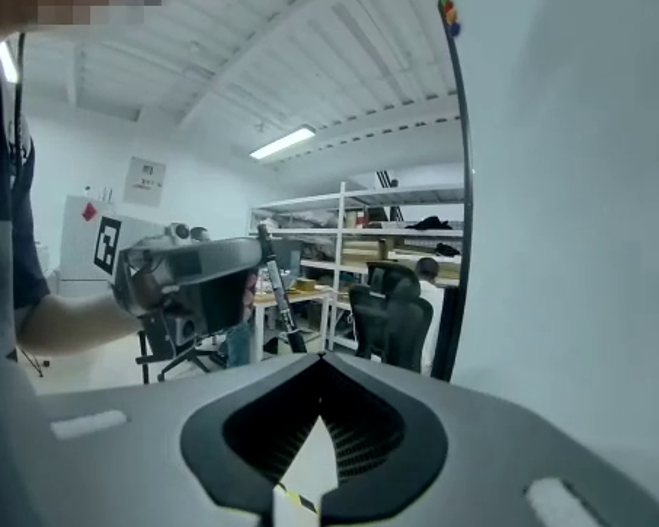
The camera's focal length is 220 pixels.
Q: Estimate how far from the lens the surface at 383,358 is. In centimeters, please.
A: 115.2 cm
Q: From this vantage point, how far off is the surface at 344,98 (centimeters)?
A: 204.3 cm
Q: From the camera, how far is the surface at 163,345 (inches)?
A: 7.3 in
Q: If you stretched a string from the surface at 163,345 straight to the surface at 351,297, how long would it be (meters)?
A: 1.156 m
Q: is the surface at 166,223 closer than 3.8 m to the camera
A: Yes
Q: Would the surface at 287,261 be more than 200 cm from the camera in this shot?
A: Yes
